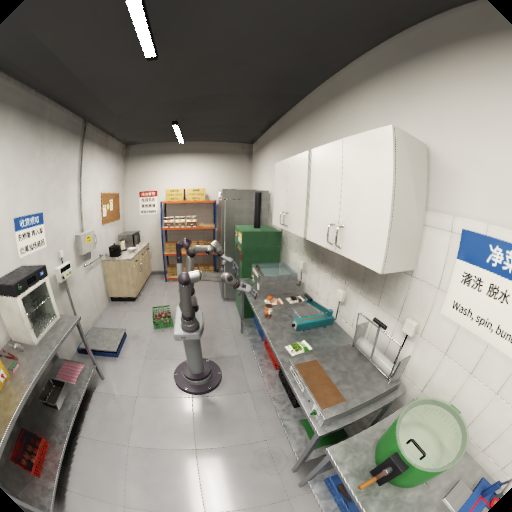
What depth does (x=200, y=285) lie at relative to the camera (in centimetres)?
437.0

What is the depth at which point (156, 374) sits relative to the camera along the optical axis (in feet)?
6.263

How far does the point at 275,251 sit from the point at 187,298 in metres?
1.749

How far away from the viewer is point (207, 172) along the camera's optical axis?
175.04 inches

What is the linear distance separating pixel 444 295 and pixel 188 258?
6.424 ft

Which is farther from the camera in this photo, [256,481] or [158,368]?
[158,368]

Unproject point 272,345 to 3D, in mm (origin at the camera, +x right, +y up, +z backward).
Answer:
(120, -651, -1417)

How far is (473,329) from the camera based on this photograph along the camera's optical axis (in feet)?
1.788

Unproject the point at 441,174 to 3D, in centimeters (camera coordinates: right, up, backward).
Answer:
(96.5, 42.4, -71.7)

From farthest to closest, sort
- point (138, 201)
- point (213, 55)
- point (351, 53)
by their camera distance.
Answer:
point (138, 201) > point (213, 55) > point (351, 53)

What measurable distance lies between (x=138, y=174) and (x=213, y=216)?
210.1 centimetres

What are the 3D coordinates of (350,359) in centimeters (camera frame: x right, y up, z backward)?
(61.1, -66.9, -113.5)

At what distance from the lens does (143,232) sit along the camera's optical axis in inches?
174.71

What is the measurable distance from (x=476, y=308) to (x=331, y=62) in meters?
2.077

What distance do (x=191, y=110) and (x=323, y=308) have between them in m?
3.072

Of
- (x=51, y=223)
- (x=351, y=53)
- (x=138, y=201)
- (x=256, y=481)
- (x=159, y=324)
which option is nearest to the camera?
(x=256, y=481)

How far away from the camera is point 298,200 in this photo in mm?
1708

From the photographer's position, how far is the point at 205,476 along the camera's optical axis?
0.896 metres

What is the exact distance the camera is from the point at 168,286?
13.777 feet

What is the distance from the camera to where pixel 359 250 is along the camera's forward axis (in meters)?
1.018

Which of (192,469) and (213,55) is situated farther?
(213,55)

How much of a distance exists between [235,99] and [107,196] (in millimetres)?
2913

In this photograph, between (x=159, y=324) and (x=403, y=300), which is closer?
(x=403, y=300)
